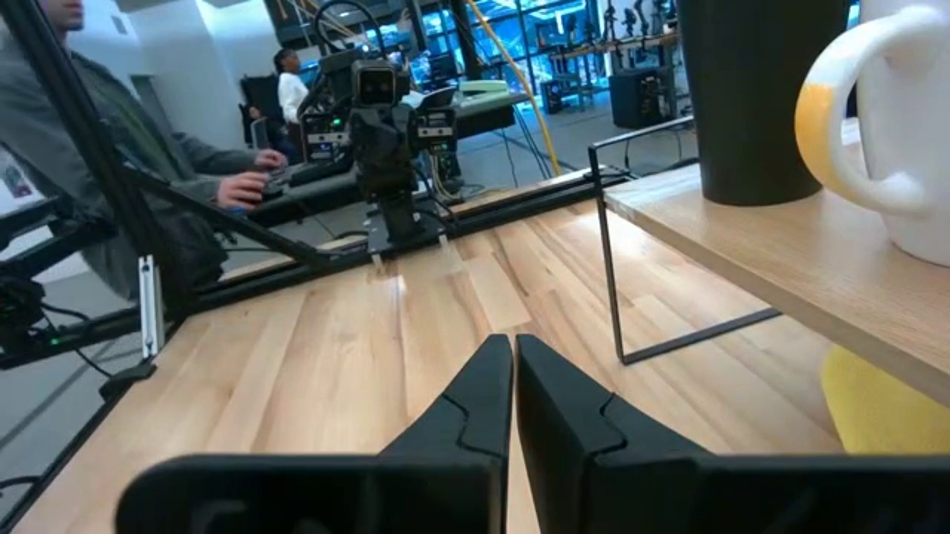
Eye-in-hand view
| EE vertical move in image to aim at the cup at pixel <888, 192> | up |
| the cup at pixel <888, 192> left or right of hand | right |
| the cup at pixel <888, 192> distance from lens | 6.1 inches |
